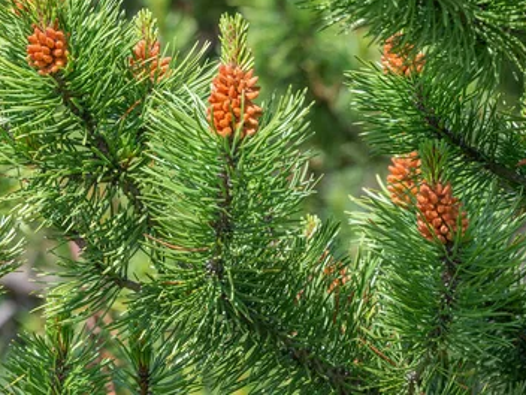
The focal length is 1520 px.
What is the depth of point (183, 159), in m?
0.766
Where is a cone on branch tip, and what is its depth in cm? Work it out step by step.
Pixel: (233, 84)
Edges: (233, 17), (235, 135)
Apparent size = sqrt((235 - 233)**2 + (135 - 17)**2) = 118 px
Actual size ~ 5.9 cm
Distance = focal length * actual size / apparent size = 1520 * 5.9 / 118 = 76.0 cm
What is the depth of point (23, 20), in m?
0.797
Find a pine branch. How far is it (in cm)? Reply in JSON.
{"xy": [480, 154], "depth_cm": 87.0}
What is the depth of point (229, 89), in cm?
75.6
